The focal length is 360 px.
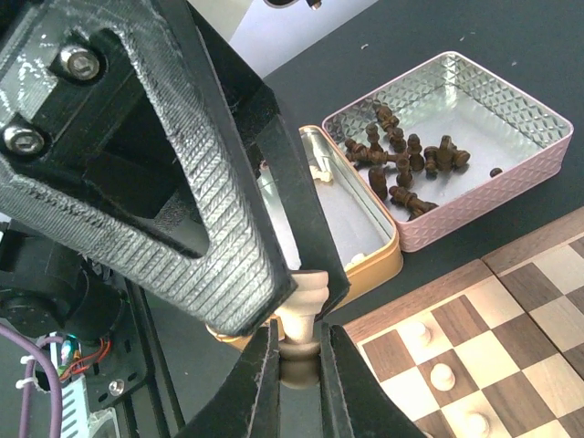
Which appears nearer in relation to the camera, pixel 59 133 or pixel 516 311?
pixel 59 133

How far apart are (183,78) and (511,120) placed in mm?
395

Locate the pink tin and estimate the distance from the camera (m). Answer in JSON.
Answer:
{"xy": [497, 109], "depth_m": 0.375}

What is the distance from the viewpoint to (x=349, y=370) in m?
0.066

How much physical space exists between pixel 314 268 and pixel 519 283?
23.5 cm

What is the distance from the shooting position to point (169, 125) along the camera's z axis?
0.069 meters

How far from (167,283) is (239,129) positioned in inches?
2.92

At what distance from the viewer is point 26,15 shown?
7.4 centimetres

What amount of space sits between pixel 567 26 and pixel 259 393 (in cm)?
56.1

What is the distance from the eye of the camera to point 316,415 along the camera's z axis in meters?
0.287

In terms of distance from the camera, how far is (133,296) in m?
0.415

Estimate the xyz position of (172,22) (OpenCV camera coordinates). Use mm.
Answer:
(-22, -38, 68)

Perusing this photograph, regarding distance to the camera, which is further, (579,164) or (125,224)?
(579,164)

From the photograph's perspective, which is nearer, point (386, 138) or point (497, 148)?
point (497, 148)

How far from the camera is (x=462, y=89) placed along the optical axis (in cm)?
41.4

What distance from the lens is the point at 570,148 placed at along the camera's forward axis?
338 mm

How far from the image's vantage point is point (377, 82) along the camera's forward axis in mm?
482

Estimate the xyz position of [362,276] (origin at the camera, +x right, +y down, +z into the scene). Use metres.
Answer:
(0.063, 0.047, 0.301)
